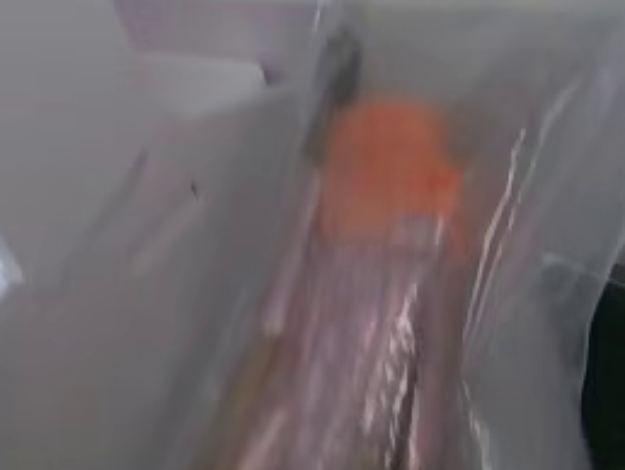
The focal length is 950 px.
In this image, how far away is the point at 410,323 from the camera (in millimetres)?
113

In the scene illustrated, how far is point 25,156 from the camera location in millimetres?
133

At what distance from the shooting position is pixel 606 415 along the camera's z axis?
0.09 m

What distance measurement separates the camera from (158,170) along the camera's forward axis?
0.493ft

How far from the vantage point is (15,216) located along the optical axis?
0.433ft

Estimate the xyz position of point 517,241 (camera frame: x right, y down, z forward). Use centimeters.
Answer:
(2.2, 0.1, 11.1)

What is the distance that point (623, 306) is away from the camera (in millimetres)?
91

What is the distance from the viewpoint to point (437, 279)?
114 mm

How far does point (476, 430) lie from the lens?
0.338ft

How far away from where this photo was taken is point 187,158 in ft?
0.51
